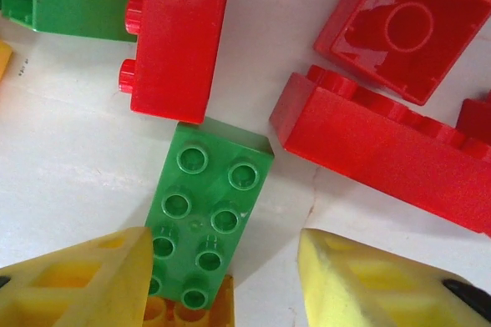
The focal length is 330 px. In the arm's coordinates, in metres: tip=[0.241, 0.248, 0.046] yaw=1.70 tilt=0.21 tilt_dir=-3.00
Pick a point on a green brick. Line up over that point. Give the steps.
Green brick: at (207, 210)
Where the gripper would land: (226, 226)
Gap right in the picture ≈ -0.006 m
Gap up in the picture ≈ 0.004 m
Picture right, in the arm's axes = (cos(yaw), sin(yaw)) = (cos(1.70), sin(1.70)) = (-0.129, 0.992)
Picture up, in the arm's axes = (-sin(yaw), cos(yaw)) = (-0.992, -0.129)
Move = gap right × picture right + gap up × picture up = -0.006 × (-0.129, 0.992) + 0.004 × (-0.992, -0.129) = (-0.003, -0.006) m
Goal = tip + move = (0.241, 0.248) + (-0.003, -0.006) = (0.238, 0.242) m
Distance to move = √((-0.003)² + (-0.006)²) = 0.007 m
Already lined up (within 0.02 m)? 0.007 < 0.02, so yes
